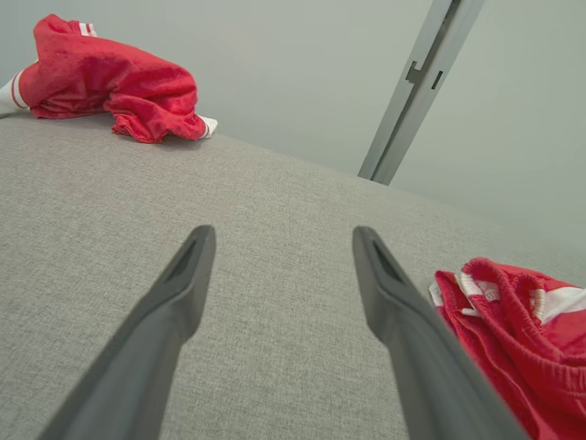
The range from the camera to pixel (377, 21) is 61.8 centimeters.
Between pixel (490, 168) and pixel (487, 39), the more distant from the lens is pixel (490, 168).
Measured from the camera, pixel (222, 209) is 30.2 centimeters away.
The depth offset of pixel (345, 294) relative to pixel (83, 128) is -10.4 centimeters.
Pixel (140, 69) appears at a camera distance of 35.3 centimeters.
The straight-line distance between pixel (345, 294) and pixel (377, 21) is 56.0 centimeters.
